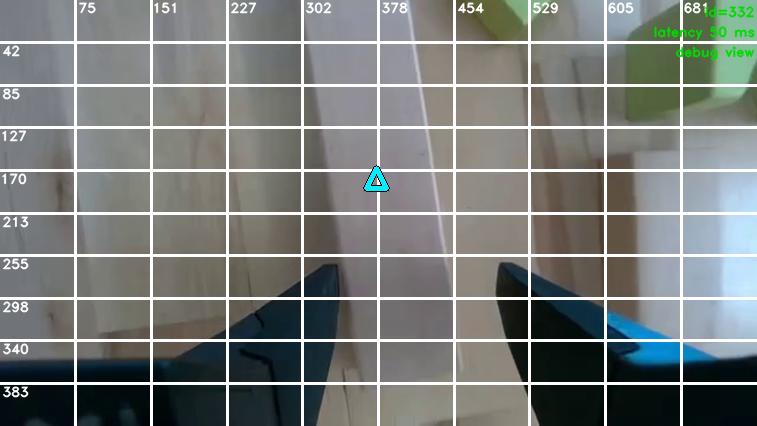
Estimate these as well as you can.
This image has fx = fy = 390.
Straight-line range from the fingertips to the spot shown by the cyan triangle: 3.1 centimetres.
